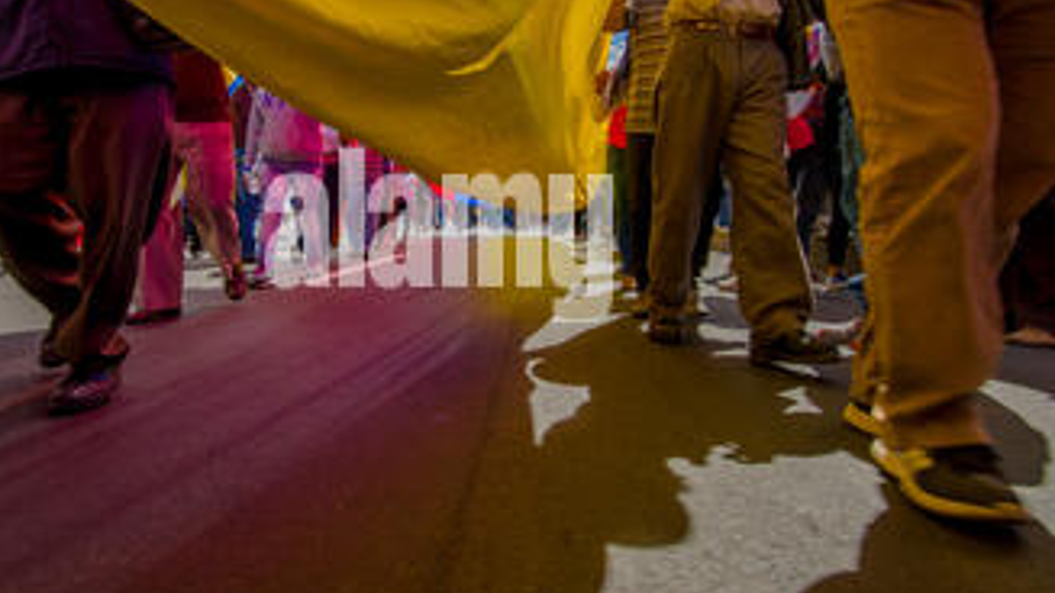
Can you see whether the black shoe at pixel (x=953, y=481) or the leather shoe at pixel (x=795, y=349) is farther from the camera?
leather shoe

